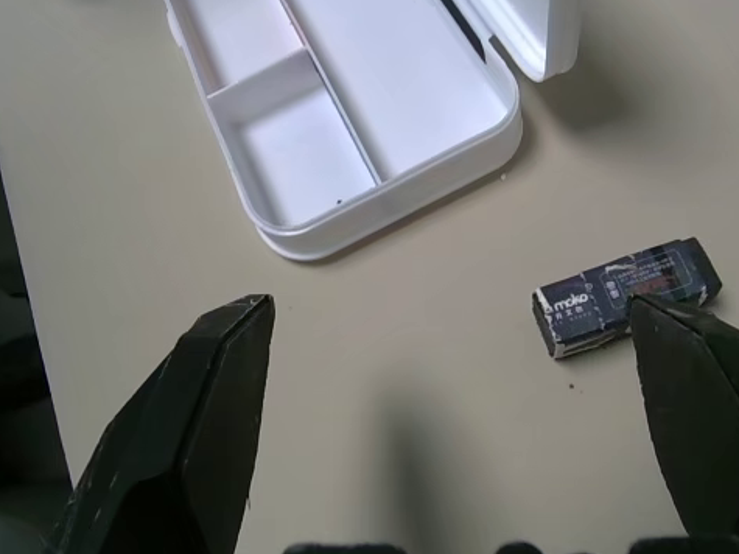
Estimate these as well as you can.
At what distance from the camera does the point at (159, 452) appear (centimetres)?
It's about 7.8 cm away.
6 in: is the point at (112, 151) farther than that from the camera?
yes
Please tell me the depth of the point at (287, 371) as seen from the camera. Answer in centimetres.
Looks like 17.2 cm.
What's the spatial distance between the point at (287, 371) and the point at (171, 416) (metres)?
Best guess: 0.089 m.
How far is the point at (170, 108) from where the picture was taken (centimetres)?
Its depth is about 22.3 cm.
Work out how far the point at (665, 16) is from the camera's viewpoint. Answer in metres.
Looks like 0.184 m.
